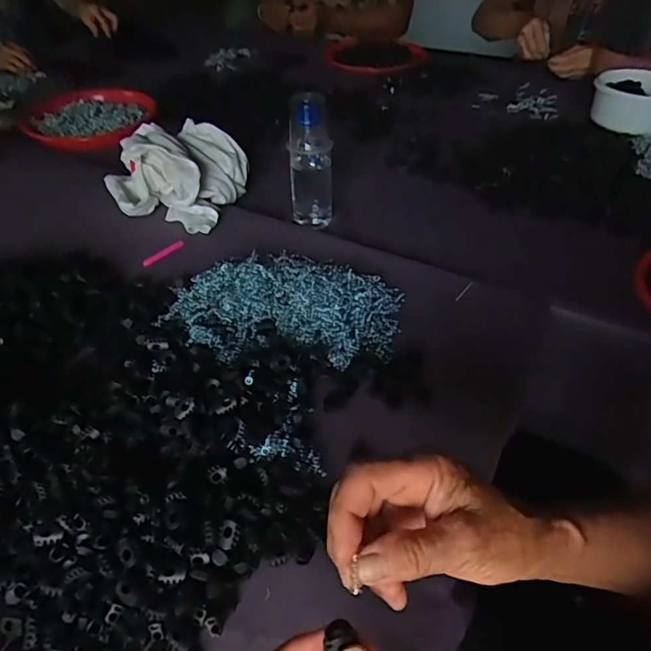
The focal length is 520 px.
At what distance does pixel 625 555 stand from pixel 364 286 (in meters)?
0.397

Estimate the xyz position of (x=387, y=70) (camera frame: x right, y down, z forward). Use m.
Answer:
(0.144, -0.588, 1.199)

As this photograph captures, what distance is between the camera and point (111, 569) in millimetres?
371

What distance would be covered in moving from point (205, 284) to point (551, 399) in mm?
462

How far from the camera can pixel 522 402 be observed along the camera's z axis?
689mm

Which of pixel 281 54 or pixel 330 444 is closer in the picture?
pixel 330 444

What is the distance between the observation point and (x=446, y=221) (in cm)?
82.6

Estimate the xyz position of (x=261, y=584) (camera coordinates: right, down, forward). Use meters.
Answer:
(-0.049, 0.196, 0.395)

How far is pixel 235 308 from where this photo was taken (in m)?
0.603

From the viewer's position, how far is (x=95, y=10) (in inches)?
52.69

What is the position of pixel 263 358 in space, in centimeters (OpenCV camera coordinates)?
(-6.2, 3.2, 51.6)

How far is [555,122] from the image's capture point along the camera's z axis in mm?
1031

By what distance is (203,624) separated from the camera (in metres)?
0.368

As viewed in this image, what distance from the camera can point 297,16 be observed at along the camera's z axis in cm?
156.7

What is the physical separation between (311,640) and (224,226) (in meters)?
0.602

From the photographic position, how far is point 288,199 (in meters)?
0.811

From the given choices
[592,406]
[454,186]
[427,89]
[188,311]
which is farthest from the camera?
[427,89]

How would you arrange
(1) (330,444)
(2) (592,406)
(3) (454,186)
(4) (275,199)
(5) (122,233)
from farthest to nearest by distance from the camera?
(3) (454,186) > (4) (275,199) > (5) (122,233) > (2) (592,406) > (1) (330,444)

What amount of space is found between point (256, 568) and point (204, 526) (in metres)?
0.052

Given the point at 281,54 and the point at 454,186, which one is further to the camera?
the point at 281,54

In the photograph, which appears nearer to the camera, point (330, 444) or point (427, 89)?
point (330, 444)

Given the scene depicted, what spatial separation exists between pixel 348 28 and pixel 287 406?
1.433 m
